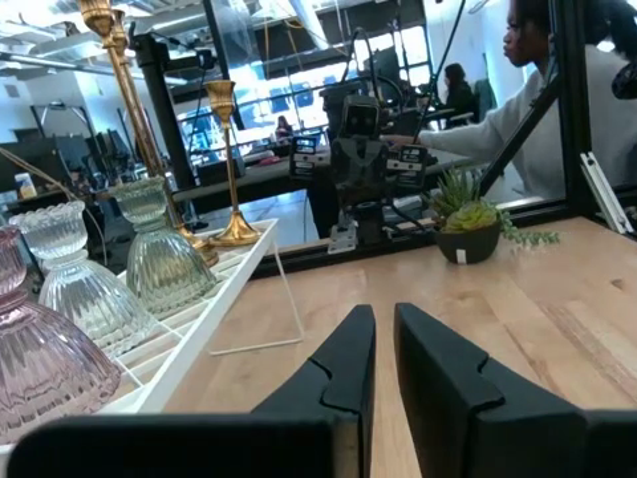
The person @ 612,120 has a depth from the camera of 76.4 cm.
Pixel 7,102 has a depth from the camera of 439.3 cm.
Pixel 477,310 has a depth from the camera of 48.8 cm.
